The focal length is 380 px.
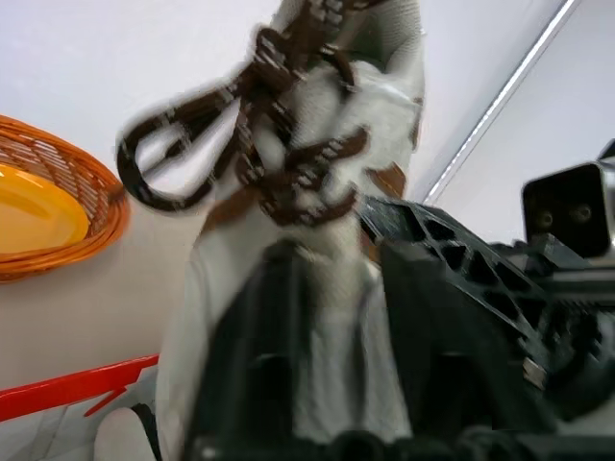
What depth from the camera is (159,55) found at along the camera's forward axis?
648 millimetres

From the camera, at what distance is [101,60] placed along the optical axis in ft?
2.000

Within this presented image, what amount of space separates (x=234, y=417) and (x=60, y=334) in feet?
1.100

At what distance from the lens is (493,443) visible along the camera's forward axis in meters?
0.049

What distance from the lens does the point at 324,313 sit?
90 mm

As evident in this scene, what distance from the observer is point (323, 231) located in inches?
3.69

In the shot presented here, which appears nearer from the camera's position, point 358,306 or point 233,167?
point 358,306

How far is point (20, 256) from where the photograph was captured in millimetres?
290

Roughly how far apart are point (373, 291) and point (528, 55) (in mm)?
1172

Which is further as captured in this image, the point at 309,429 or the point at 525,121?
the point at 525,121

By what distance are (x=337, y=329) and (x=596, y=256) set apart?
126mm

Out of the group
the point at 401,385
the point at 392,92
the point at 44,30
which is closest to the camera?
the point at 401,385

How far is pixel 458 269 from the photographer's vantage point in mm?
110

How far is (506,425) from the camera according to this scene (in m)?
0.056

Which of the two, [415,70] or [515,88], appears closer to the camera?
[415,70]

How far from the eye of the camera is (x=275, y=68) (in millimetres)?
93

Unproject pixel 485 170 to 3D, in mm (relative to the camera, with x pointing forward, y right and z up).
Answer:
(1093, 525, 180)

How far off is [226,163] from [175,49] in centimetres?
64.2

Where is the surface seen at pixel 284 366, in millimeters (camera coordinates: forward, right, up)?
(67, -4, -24)

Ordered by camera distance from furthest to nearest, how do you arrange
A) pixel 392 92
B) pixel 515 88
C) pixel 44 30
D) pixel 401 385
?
pixel 515 88
pixel 44 30
pixel 392 92
pixel 401 385

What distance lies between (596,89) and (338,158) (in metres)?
1.131

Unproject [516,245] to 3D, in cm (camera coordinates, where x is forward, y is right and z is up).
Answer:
(13.6, 7.6, -0.5)

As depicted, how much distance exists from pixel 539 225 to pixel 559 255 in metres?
0.057
